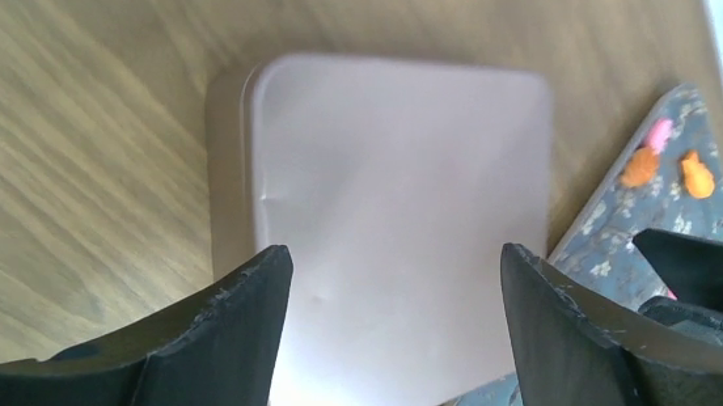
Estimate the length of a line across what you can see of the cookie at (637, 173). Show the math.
Actual span: about 3.9 cm
Edges: (628, 187), (654, 149)
Span in pixels = sqrt((654 - 628)^2 + (187 - 149)^2) = 46 px
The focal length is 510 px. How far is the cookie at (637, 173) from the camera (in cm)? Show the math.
Distance = focal length * actual span / span in pixels = 510 * 3.9 / 46 = 43.2 cm
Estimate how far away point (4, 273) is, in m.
0.208
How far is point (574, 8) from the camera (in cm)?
40.3
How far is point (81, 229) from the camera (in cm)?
22.3
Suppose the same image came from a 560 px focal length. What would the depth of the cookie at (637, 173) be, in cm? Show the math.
Distance = focal length * actual span / span in pixels = 560 * 3.9 / 46 = 47.5 cm
